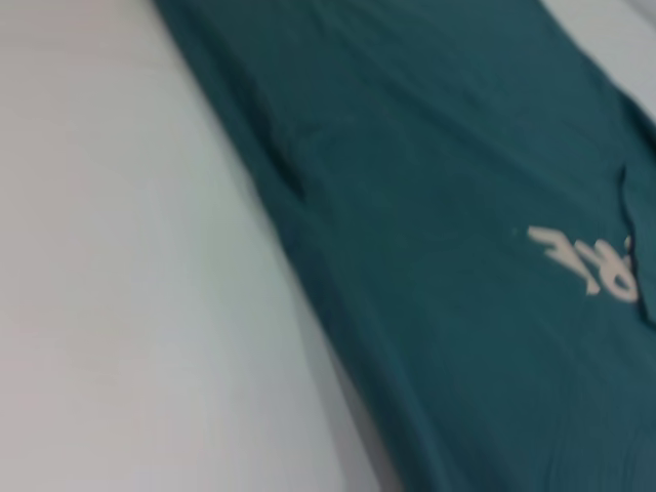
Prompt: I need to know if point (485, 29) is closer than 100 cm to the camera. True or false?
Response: true

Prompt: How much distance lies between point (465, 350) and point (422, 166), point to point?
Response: around 148 mm

